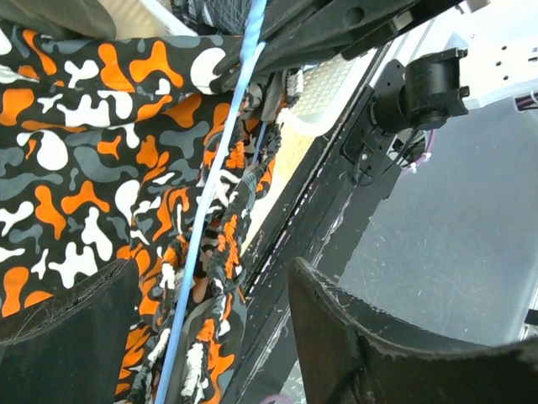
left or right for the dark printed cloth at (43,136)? left
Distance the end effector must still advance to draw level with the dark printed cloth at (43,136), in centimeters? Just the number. 21.3
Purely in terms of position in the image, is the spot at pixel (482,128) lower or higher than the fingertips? higher
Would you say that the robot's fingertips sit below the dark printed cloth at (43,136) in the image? yes
